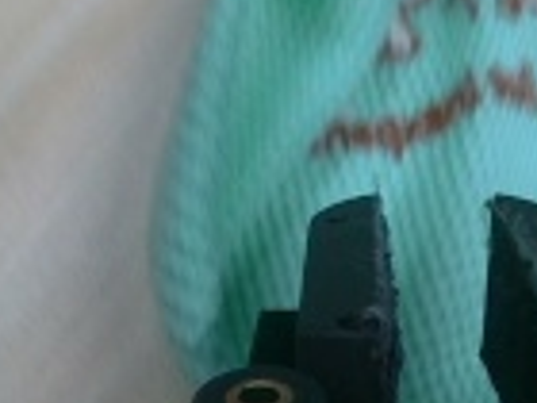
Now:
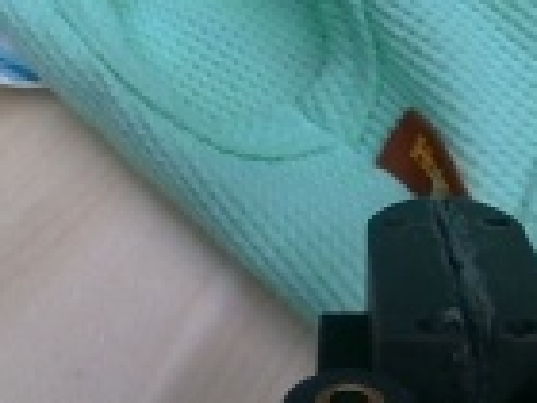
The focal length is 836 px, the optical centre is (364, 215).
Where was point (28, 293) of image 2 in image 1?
out of view
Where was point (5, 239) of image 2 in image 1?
out of view
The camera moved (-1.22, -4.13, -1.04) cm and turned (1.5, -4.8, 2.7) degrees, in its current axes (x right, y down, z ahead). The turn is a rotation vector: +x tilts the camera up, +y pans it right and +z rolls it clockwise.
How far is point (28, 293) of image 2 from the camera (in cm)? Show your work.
Match in image 1: out of view, so can't triangulate
Depth ≈ 15.3 cm
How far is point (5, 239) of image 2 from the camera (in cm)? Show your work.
Match in image 1: out of view, so can't triangulate
Depth ≈ 15.6 cm
